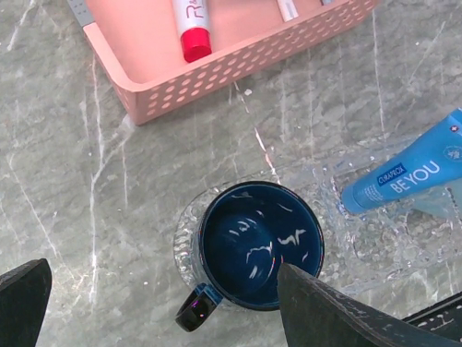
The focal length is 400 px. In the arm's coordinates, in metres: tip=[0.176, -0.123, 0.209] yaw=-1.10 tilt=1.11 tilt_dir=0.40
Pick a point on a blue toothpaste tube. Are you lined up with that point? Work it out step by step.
Blue toothpaste tube: pixel (457, 149)
Where the gripper would land if lowered vertically: (138, 293)
Offset right in the picture ≈ 0.189 m
Offset up in the picture ≈ 0.085 m
Picture right, in the arm's axes = (cos(yaw), sin(yaw)) = (cos(-1.10), sin(-1.10)) = (0.454, -0.891)
Picture up, in the arm's axes = (-sin(yaw), cos(yaw)) = (0.891, 0.454)
Move = offset right · picture right + offset up · picture up = 0.189 · (0.454, -0.891) + 0.085 · (0.891, 0.454) = (0.162, -0.130) m
Target = tip + move = (0.176, -0.123) + (0.162, -0.130) = (0.338, -0.253) m
Length of the move = √(0.162² + (-0.130)²) = 0.208 m
Lined up (within 0.02 m)? 0.208 ≥ 0.02, so no
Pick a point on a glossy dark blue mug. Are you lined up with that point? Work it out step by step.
Glossy dark blue mug: pixel (259, 230)
Where the gripper would land if lowered vertically: (138, 293)
Offset right in the picture ≈ 0.099 m
Offset up in the picture ≈ 0.053 m
Picture right, in the arm's axes = (cos(yaw), sin(yaw)) = (cos(-1.10), sin(-1.10)) = (0.454, -0.891)
Picture up, in the arm's axes = (-sin(yaw), cos(yaw)) = (0.891, 0.454)
Move = offset right · picture right + offset up · picture up = 0.099 · (0.454, -0.891) + 0.053 · (0.891, 0.454) = (0.092, -0.064) m
Target = tip + move = (0.176, -0.123) + (0.092, -0.064) = (0.268, -0.187) m
Length of the move = √(0.092² + (-0.064)²) = 0.112 m
Lined up (within 0.02 m)? 0.112 ≥ 0.02, so no
